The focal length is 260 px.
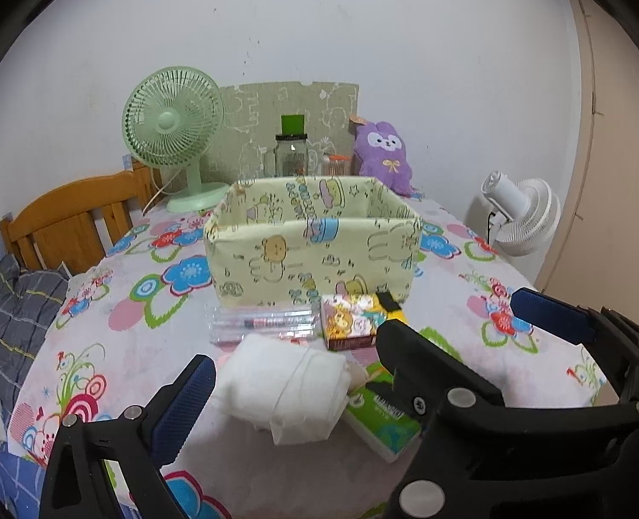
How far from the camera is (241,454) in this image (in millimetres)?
137

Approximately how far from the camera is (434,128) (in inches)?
26.57

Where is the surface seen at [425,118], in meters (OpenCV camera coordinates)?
(0.311, -0.427, 0.658)

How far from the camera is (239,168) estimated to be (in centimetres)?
67.3

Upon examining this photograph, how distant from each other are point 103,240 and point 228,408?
34.74 inches

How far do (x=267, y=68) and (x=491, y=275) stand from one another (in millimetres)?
682

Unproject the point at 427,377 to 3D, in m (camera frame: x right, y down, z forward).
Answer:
(0.030, 0.032, 0.063)

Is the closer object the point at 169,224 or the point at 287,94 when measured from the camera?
the point at 169,224

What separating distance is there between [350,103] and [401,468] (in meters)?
0.751

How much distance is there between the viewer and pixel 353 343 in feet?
0.702

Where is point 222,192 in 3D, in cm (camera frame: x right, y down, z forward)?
(-22.5, -15.9, 57.0)

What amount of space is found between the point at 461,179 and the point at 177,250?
84.9 cm

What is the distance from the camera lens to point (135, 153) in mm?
411

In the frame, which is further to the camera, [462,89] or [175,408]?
[462,89]

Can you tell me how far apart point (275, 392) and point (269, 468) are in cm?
5.9

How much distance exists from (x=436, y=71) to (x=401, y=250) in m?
0.709

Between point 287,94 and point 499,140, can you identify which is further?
point 499,140

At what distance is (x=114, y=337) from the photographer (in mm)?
217

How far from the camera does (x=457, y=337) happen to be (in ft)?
0.751

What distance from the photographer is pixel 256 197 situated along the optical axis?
1.109ft

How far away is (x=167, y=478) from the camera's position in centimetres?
10.9

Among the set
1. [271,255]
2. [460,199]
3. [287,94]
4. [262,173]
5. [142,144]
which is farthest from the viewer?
[460,199]

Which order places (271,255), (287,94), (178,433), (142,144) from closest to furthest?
(178,433) < (271,255) < (142,144) < (287,94)
